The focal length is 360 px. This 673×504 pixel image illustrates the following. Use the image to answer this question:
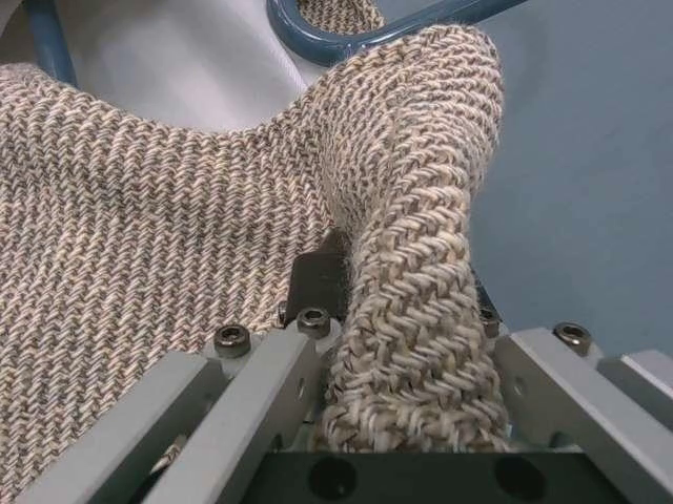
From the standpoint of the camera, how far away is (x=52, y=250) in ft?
0.61

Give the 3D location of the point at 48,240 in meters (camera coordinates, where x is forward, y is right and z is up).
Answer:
(0.187, -0.149, -0.001)

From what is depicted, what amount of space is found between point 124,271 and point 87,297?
0.02 m

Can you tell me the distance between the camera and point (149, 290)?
185 mm

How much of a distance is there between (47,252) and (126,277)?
44 millimetres

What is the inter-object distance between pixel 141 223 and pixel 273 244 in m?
0.07

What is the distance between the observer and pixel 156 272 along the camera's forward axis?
186 millimetres

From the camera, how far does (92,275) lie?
0.604 ft

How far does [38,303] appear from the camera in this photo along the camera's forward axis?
18.3cm

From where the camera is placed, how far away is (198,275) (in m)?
0.19

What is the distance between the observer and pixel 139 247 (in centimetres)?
18.6

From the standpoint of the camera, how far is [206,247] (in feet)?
0.62

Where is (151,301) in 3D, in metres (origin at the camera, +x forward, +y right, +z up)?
(0.185, -0.093, -0.032)

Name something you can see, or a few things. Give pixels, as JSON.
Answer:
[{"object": "blue hanger", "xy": [347, 42]}]
